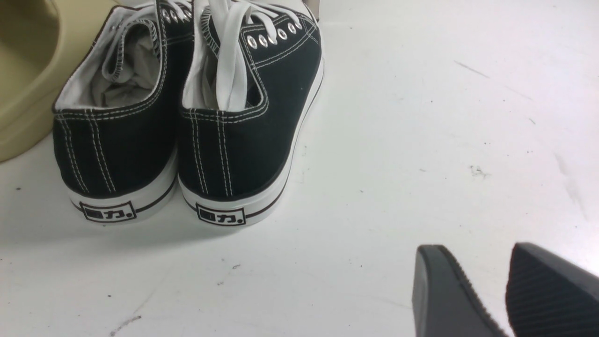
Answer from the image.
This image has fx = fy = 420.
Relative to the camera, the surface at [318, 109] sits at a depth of 388mm.
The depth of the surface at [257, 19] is 298mm.
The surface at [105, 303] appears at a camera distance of 263mm.
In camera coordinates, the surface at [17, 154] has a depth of 354mm.
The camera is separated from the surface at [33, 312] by 259mm.
